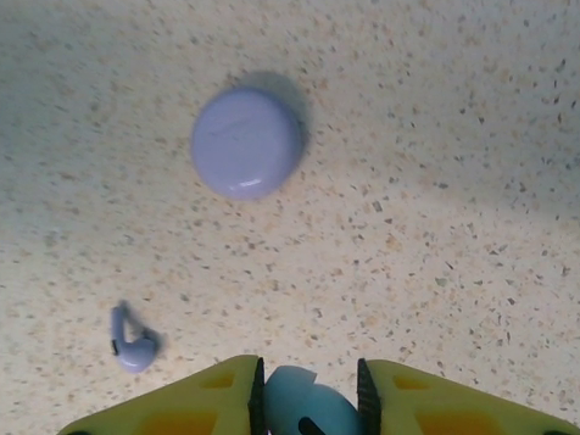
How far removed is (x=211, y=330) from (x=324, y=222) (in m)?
0.07

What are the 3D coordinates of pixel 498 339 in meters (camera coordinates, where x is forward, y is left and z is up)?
(0.185, -0.082, -0.048)

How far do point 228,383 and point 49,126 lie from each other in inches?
8.79

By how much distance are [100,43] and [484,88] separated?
19.2 centimetres

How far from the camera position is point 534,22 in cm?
18.9

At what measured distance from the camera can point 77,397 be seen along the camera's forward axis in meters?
0.24

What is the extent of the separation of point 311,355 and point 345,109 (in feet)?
0.35

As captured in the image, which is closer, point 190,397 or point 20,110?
point 190,397

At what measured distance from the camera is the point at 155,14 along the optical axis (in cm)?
24.1

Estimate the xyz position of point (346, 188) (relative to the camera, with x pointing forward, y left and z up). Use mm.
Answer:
(206, -25, 13)

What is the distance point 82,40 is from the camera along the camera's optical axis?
253 millimetres

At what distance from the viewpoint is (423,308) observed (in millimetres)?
194

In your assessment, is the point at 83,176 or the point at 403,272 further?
the point at 83,176

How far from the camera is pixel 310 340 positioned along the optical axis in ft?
0.68

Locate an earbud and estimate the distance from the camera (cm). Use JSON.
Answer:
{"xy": [312, 431], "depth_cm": 7.9}

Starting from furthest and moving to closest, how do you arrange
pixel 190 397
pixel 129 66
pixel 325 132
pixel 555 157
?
1. pixel 129 66
2. pixel 325 132
3. pixel 555 157
4. pixel 190 397

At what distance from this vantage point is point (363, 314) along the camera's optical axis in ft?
0.66

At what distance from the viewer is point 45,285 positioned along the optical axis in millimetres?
247
